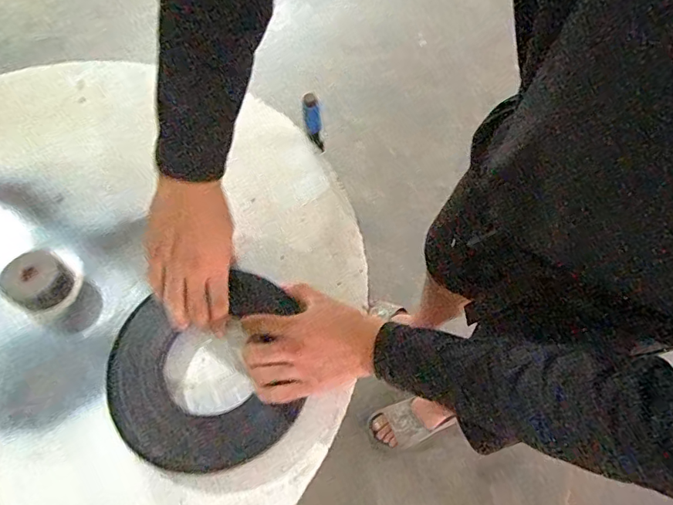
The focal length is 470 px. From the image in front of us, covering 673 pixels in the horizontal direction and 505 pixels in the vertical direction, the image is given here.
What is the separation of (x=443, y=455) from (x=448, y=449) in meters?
0.025

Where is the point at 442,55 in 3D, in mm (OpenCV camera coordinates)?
(472, -871, 2075)

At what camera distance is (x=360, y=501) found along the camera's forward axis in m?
1.387

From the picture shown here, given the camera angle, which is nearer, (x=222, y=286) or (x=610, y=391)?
(x=610, y=391)

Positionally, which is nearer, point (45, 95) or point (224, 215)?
point (224, 215)

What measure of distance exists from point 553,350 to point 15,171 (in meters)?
0.735

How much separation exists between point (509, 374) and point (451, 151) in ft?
4.853

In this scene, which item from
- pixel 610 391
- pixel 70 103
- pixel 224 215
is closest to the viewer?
pixel 610 391

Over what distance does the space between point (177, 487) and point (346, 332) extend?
239mm

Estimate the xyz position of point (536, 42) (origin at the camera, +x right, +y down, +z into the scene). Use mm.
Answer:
(176, -184, 408)

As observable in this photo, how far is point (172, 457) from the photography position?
1.612ft

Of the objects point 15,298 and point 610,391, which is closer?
point 610,391

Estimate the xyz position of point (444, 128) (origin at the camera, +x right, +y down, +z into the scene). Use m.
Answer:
(0.431, -0.494, 1.866)

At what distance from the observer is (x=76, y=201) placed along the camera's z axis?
0.664 m

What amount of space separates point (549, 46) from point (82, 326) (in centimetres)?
58.6

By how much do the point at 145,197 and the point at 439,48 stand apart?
184.0 cm

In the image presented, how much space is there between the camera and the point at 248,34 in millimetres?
442

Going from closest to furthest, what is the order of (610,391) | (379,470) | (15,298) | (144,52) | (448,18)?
(610,391) → (15,298) → (379,470) → (448,18) → (144,52)

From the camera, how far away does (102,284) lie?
603mm

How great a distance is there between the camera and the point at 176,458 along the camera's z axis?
49.2 cm

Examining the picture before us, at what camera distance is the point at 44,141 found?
71.4cm

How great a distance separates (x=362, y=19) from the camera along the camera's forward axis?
2.099 meters

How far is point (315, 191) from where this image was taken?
2.205 feet
